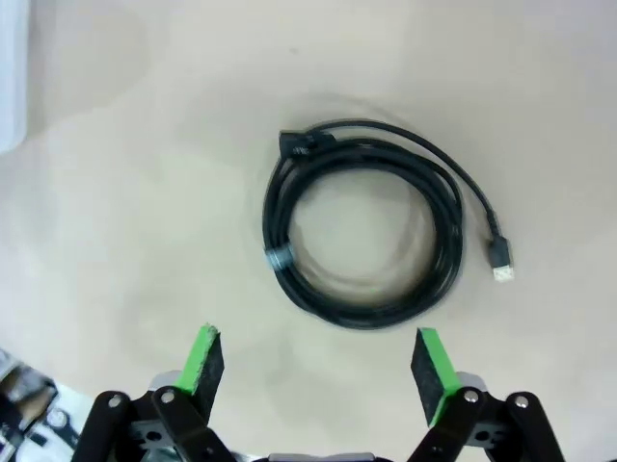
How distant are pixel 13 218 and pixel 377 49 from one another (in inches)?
15.36

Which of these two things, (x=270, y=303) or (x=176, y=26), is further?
(x=270, y=303)

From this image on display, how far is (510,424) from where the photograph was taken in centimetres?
7.9

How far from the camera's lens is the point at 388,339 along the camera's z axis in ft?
0.835

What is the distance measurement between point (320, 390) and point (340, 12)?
0.291 meters

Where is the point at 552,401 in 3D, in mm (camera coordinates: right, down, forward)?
(242, 167, 258)

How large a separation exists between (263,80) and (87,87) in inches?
5.80

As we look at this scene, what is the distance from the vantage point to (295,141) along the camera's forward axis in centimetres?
19.2

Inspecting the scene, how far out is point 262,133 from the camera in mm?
208

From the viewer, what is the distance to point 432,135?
0.191 metres

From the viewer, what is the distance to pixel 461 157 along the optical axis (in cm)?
19.4

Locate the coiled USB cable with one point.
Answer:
[361, 232]

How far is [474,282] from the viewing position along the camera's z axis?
22.4cm

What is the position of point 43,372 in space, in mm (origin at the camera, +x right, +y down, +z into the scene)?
(-423, 217, 399)

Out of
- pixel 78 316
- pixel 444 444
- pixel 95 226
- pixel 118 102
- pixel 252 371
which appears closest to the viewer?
pixel 444 444

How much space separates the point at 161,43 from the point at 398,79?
0.156 meters

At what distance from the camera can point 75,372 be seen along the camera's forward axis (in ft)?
1.206
